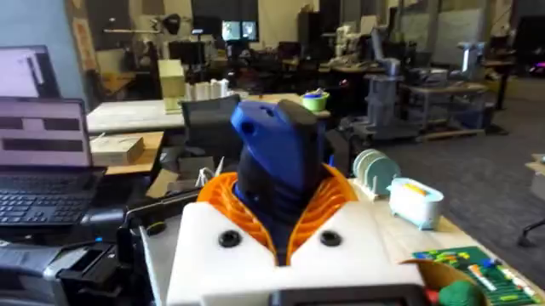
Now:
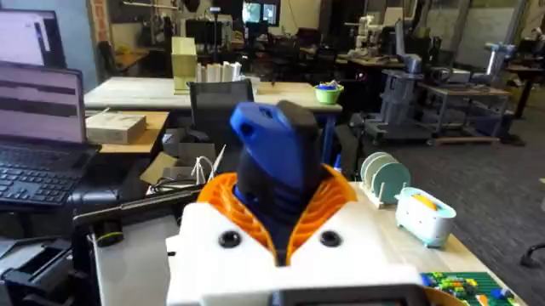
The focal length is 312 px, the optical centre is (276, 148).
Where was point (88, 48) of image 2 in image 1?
[76, 77]
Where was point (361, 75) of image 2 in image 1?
[344, 81]
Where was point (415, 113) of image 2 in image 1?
[401, 113]
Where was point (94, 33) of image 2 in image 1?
[80, 62]
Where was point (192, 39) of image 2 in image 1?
[178, 61]
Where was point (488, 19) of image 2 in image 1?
[458, 20]
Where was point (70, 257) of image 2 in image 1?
[111, 255]
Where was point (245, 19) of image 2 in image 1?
[226, 37]
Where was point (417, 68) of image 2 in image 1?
[397, 71]
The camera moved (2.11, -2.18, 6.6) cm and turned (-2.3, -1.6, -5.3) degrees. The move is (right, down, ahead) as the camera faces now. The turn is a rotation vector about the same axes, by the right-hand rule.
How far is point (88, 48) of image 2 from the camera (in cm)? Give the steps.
Same point in image 1: (76, 77)
Lens distortion: small
Without the rotation = (76, 77) rotated by (2.3, 1.6, 5.3) degrees = (94, 47)
Disparity in x = 94 − 88 = 6 px, too small to triangulate
Depth ≈ 271.6 cm
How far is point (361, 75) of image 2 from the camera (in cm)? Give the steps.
Same point in image 1: (344, 81)
Lens distortion: small
Without the rotation = (344, 81) rotated by (2.3, 1.6, 5.3) degrees = (360, 74)
Disparity in x = 360 − 361 = -1 px, too small to triangulate
Depth ≈ 404.7 cm
